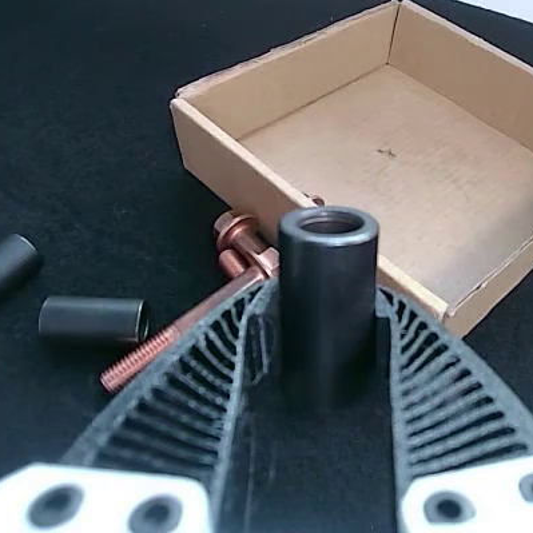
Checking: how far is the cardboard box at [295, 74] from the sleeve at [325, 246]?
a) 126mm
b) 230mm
b
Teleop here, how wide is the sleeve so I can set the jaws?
18mm
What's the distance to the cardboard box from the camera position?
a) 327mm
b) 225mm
a
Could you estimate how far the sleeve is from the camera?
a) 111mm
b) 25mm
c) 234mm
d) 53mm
a
